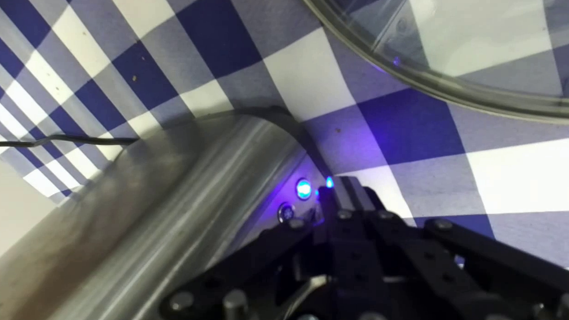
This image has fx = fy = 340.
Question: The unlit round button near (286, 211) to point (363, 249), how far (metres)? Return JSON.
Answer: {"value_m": 0.075}

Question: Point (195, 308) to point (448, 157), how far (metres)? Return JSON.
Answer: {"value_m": 0.155}

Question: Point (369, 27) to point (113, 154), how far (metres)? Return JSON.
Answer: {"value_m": 0.294}

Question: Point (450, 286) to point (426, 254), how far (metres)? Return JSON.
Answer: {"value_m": 0.014}

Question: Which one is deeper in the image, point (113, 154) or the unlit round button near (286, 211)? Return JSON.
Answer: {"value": "point (113, 154)"}

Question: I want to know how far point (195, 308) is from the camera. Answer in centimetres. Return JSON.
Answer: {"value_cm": 8.1}

